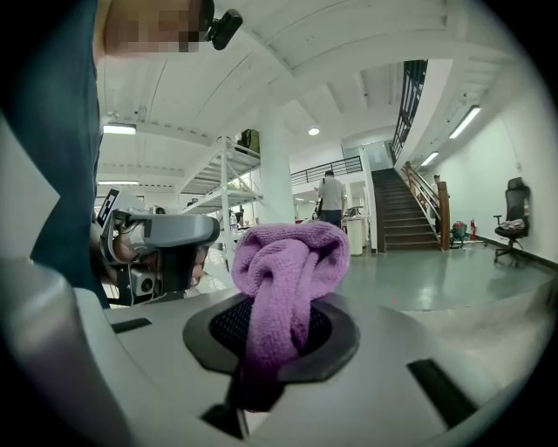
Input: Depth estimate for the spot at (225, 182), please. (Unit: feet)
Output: 3.6
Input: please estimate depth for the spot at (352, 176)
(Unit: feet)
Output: 19.3
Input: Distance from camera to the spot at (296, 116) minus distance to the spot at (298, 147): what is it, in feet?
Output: -7.1
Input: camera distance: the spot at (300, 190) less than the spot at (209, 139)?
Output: No.
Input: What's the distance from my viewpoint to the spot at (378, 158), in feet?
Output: 19.6
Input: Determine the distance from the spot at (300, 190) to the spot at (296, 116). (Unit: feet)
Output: 13.1
